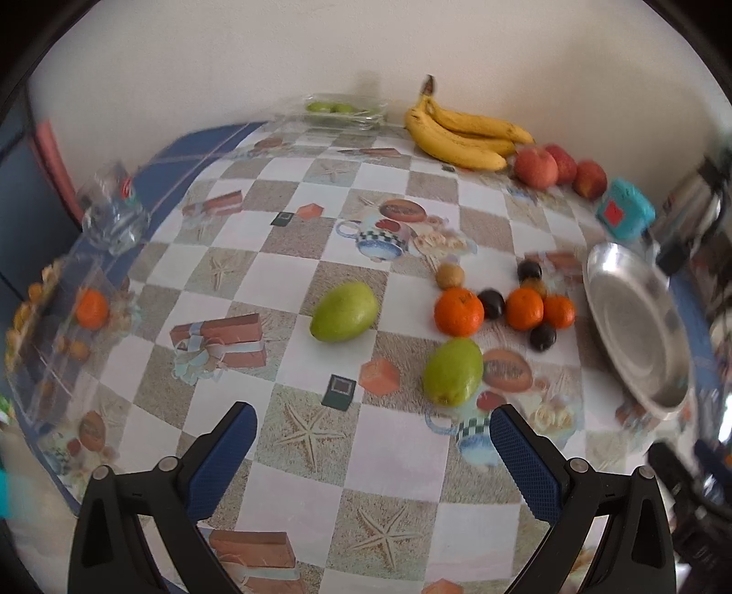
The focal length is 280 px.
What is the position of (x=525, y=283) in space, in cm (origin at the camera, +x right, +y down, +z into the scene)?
(14.8, -3.6, 23.8)

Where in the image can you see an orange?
(91, 309)

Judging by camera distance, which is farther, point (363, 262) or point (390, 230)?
point (390, 230)

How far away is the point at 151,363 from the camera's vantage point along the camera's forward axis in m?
0.197

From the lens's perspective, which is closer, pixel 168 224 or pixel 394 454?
pixel 394 454

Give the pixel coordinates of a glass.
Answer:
(114, 214)

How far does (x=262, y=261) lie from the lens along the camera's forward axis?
10.16 inches

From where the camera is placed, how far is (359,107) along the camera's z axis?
16.02 inches

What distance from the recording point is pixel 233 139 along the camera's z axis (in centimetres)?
41.8

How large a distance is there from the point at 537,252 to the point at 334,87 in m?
0.469

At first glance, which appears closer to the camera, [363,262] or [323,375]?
[323,375]

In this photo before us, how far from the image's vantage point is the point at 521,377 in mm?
208

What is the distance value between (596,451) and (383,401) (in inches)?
8.02

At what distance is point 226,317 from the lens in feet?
0.739

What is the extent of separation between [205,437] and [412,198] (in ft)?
1.039

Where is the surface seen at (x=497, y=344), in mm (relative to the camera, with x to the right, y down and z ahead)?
(108, 20, 223)

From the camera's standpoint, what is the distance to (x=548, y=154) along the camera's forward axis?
31.5 cm

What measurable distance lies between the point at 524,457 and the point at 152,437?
255mm

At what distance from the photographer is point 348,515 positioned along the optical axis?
0.155m
